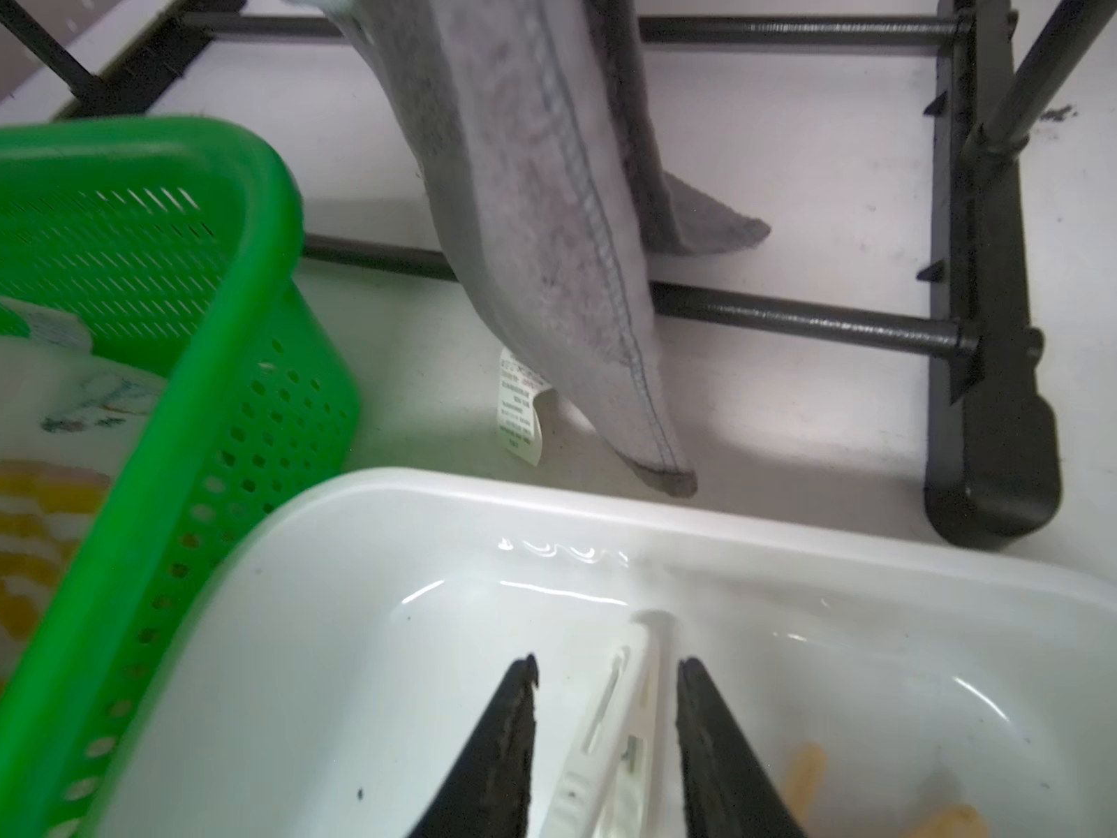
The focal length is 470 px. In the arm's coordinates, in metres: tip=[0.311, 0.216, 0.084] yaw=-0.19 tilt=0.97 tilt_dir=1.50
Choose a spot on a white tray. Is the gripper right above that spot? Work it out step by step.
White tray: at (445, 500)
Going straight down, the gripper lands at: (635, 684)
Gap right in the picture ≈ -0.044 m
Gap up in the picture ≈ 0.039 m
Picture right, in the arm's axes = (cos(yaw), sin(yaw)) = (cos(-0.19), sin(-0.19)) = (0.982, -0.189)
Picture up, in the arm's axes = (-sin(yaw), cos(yaw)) = (0.189, 0.982)
Move = gap right × picture right + gap up × picture up = -0.044 × (0.982, -0.189) + 0.039 × (0.189, 0.982) = (-0.036, 0.047) m
New position = tip + move = (0.311, 0.216) + (-0.036, 0.047) = (0.275, 0.263) m
Distance to move = √((-0.036)² + 0.047²) = 0.059 m
Lined up (within 0.02 m)? 0.059 ≥ 0.02, so no
